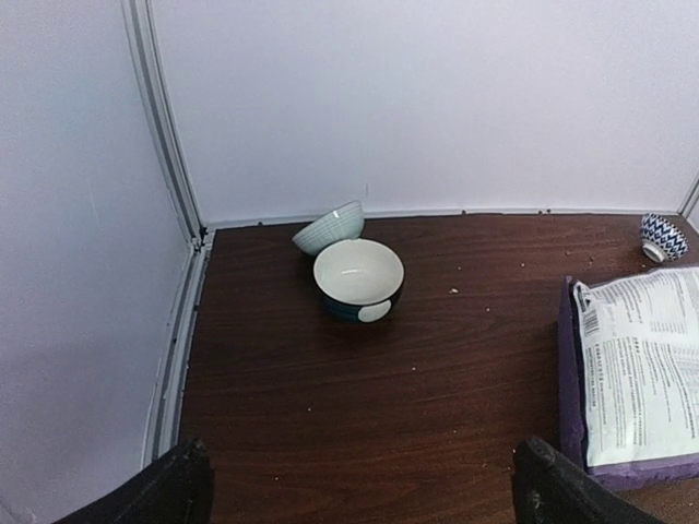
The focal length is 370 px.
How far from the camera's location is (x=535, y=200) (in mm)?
673

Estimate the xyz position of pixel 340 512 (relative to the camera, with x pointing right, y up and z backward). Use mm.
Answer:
(-18, -232, -306)

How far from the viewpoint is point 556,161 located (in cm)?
61.0

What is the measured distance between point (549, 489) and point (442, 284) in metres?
0.455

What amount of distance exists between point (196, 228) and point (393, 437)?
1.573ft

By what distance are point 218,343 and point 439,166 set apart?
0.448m

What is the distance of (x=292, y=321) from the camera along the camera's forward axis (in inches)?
18.41

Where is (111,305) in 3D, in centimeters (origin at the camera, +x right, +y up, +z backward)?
(-27.4, -3.5, -34.5)

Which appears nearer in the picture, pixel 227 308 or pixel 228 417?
pixel 228 417

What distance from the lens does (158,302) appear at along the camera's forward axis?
0.460 meters

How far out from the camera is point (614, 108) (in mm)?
532

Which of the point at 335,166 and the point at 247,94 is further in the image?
the point at 335,166

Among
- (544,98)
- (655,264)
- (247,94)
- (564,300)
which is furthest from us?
(655,264)

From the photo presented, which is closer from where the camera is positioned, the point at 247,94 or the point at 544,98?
the point at 247,94

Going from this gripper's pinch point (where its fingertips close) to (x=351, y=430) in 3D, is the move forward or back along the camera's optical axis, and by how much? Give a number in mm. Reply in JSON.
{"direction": "forward", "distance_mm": 275}

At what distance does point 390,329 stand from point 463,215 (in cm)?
28.8

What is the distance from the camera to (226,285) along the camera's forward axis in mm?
508

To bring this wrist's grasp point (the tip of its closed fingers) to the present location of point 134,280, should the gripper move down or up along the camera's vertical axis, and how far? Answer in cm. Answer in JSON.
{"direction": "up", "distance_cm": 4.5}

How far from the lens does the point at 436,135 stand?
0.561m

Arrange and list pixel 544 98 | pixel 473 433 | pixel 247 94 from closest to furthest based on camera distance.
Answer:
pixel 473 433
pixel 247 94
pixel 544 98

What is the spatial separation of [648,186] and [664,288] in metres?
0.486

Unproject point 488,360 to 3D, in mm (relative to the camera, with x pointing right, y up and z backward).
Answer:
(162, -109, -430)

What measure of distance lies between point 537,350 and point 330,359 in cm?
27.0

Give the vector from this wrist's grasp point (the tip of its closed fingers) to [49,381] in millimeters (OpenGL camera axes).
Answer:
(-261, -38, -131)

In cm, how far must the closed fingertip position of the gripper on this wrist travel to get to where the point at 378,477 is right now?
28.5

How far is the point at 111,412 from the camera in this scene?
30.6cm

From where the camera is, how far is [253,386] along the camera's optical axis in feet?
1.311
